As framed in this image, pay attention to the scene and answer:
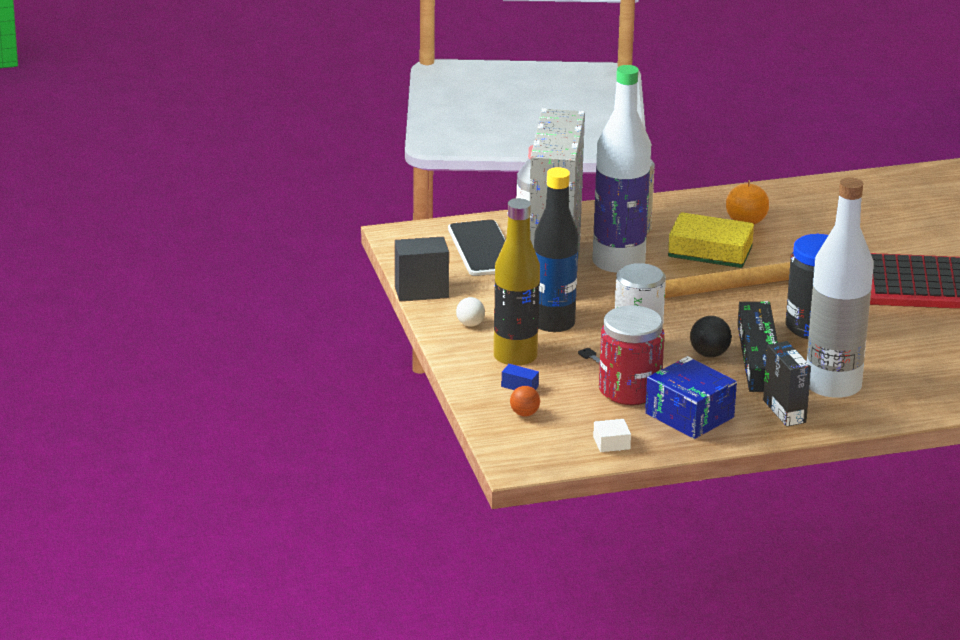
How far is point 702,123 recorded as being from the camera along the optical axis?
20.913ft

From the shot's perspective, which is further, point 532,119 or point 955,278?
point 532,119

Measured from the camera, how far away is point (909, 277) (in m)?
4.080

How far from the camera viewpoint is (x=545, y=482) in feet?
11.950

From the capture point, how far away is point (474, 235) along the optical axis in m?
4.185

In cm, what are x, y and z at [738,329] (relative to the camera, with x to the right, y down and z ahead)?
(35.6, 1.3, 397.5)

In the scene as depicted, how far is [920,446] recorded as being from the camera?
3773mm

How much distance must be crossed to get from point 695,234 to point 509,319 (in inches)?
16.10

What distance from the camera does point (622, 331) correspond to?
3.752 meters

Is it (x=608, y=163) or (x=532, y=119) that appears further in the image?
(x=532, y=119)

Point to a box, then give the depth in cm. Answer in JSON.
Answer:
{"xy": [421, 268], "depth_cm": 401.0}

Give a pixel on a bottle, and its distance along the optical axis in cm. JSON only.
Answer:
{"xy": [517, 291], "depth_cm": 383.0}

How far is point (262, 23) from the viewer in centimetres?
679.6

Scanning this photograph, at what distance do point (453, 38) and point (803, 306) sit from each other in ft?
9.590

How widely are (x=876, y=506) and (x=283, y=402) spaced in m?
1.107

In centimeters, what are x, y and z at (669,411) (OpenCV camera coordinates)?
(24.6, 11.9, 375.0)

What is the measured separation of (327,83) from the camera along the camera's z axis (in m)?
6.520

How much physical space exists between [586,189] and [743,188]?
74.14 inches

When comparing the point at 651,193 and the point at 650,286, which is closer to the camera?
the point at 650,286
